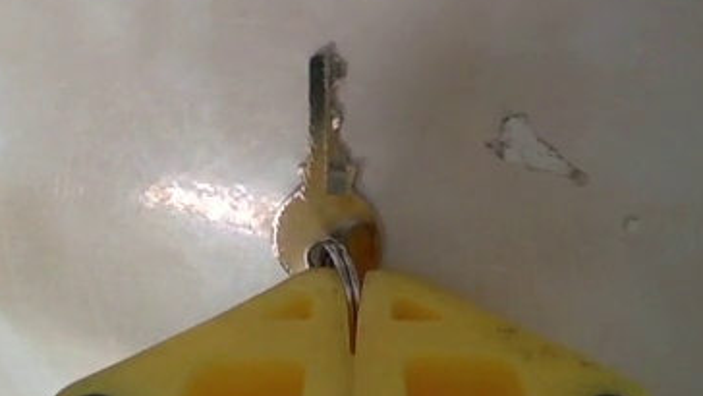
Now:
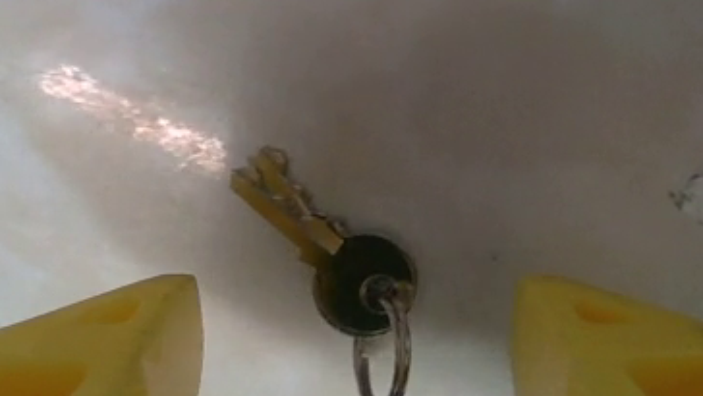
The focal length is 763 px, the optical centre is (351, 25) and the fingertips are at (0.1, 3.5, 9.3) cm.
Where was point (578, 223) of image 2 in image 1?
[409, 197]
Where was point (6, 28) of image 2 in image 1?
out of view
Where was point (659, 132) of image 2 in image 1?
[454, 82]
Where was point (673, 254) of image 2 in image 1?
[513, 208]
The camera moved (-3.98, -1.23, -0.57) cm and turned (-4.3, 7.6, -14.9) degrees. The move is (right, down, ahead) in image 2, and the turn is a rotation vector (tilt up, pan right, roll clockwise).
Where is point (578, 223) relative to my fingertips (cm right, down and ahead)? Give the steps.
Same point in image 1: (409, 197)
Lens distortion: small
Corrected for the turn = (409, 197) rotated by (4.3, -7.6, 14.9) degrees = (270, 135)
Disparity in x = 270 - 578 = -308 px
Pixels from centre = 270 - 351 = -81 px
Depth = (focal length * move right - pixels from centre * move ahead) / disparity = (763 * (-3.98) - (-81) * (-0.57)) / (-308) = (-3036.74 - 46.17) / (-308) = -3082.91 / (-308) = 10.0 cm
Right of the camera = (x - centre x) * depth / focal length = (578 - 351) * 10.0 / 763 = 3.0 cm
Down from the camera = (y - centre y) * depth / focal length = (223 - 25) * 10.0 / 763 = 2.6 cm
Offset = (right, down, depth) - fingertips = (3.0, 2.6, 10.0) - (0.1, 3.5, 9.3) = (2.9, -0.9, 0.7) cm
Between the fingers? maybe
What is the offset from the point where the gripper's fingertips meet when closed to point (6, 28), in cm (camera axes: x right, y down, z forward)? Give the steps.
Same point in image 1: out of view, so can't triangulate
Estimated depth ≈ 11.1 cm
Right of the camera = (x - centre x) * depth / focal length = (6 - 351) * 11.1 / 763 = -5.0 cm
Down from the camera = (y - centre y) * depth / focal length = (28 - 25) * 11.1 / 763 = 0.0 cm
Offset = (right, down, depth) - fingertips = (-5.0, 0.0, 11.1) - (0.1, 3.5, 9.3) = (-5.1, -3.5, 1.8) cm
Between the fingers? no
